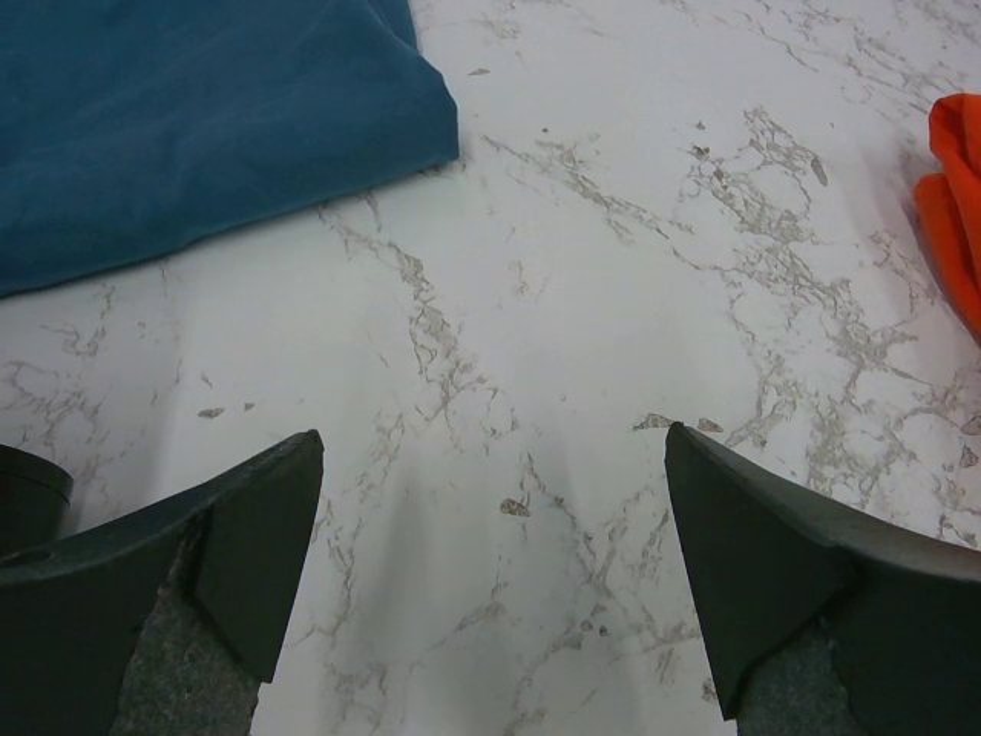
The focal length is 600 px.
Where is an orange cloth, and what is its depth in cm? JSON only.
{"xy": [948, 198], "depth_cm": 24.6}
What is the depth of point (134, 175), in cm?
25.8
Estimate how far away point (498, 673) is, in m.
0.188
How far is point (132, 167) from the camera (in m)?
0.261
